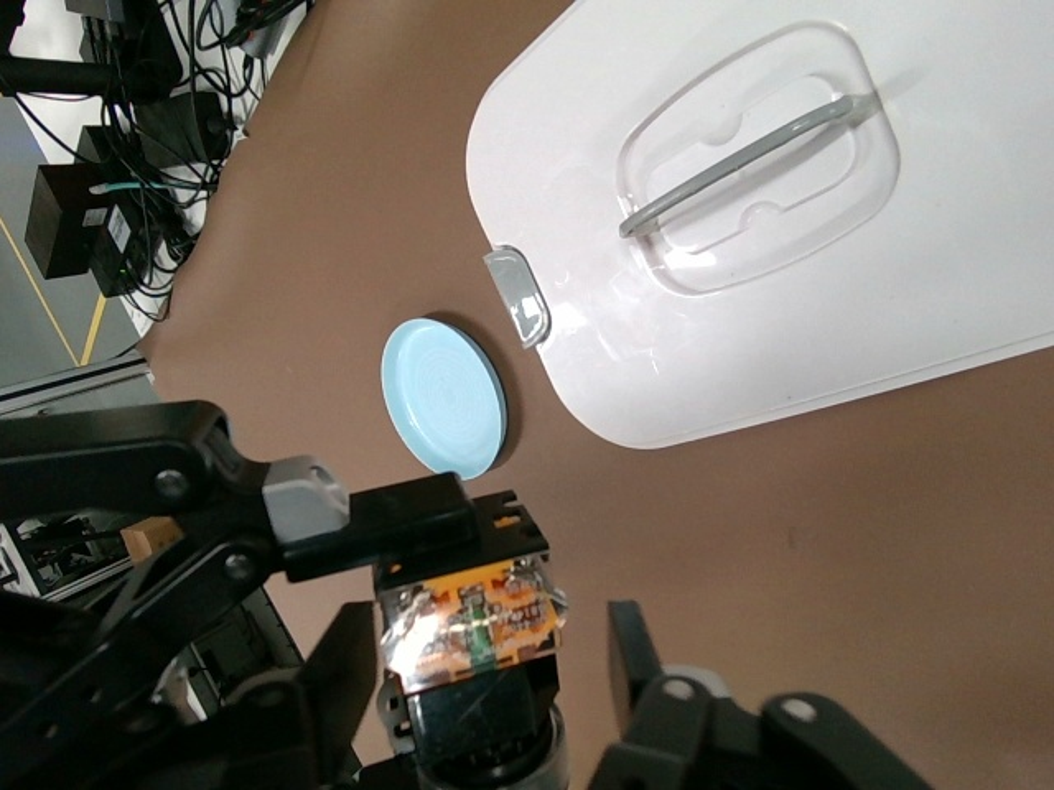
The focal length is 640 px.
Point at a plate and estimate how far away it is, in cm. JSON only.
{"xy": [445, 395], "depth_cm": 70.9}
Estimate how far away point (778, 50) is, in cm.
27.6
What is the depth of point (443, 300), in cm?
67.1
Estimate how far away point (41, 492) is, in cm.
20.1
